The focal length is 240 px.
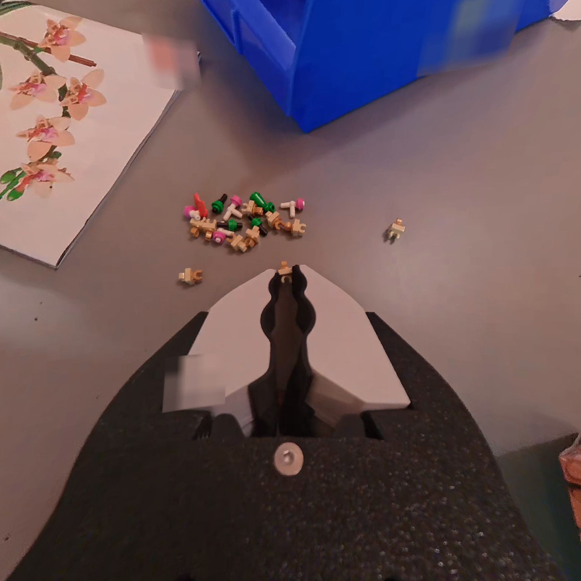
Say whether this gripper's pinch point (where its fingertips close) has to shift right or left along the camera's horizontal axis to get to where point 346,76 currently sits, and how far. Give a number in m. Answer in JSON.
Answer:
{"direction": "right", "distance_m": 0.036}

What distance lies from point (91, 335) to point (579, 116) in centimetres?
37.4

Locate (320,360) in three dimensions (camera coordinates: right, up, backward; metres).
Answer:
(0.009, -0.022, -0.075)

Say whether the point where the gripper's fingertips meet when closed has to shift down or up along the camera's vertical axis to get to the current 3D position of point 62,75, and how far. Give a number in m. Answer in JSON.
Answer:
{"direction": "up", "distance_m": 0.159}

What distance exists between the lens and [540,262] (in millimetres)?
154

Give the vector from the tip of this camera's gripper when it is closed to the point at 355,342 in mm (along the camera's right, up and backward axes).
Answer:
(23, -28, 62)

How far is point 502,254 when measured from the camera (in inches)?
6.12

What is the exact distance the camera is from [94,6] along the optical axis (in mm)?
216

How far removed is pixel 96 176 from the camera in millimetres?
168

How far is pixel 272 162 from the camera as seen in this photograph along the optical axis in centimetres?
17.3

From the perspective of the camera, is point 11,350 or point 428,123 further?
point 428,123

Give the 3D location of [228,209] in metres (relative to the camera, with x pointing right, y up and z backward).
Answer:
(-0.040, 0.053, -0.158)

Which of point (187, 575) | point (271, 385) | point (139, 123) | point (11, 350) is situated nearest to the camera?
point (187, 575)

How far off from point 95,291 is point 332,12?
7.46 inches

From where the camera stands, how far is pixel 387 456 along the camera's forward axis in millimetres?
50

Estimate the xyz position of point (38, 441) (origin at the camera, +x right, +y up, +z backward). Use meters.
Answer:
(-0.130, -0.078, -0.125)

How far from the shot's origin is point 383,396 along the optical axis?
65 mm

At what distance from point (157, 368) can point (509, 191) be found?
0.232 m

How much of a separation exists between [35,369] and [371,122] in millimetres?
269

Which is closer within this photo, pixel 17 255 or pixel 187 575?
pixel 187 575

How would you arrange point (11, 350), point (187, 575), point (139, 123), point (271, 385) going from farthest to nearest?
point (139, 123), point (11, 350), point (271, 385), point (187, 575)

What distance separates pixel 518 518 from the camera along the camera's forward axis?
4.5 cm

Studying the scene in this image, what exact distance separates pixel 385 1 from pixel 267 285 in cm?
15.0

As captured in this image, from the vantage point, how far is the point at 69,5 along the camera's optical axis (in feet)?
0.707

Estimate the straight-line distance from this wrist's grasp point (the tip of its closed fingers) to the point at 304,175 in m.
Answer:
0.076

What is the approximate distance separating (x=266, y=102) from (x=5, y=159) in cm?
19.0

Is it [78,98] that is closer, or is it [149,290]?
[149,290]
